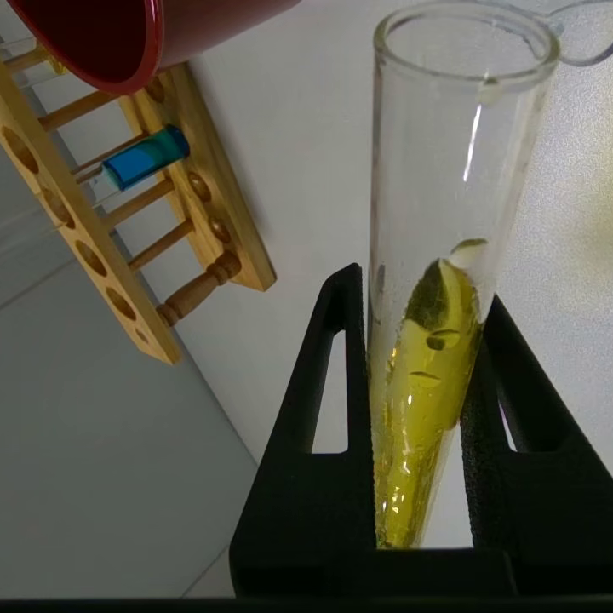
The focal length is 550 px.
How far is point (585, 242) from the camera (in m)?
0.193
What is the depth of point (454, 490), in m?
0.386
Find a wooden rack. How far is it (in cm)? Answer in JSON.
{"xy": [197, 184], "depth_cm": 32.2}
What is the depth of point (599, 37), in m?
0.113
